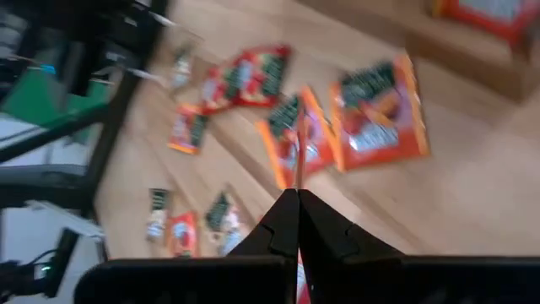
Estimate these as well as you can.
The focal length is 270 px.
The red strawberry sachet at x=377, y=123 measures 65 mm across.
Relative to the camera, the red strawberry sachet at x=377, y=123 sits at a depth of 201 mm.
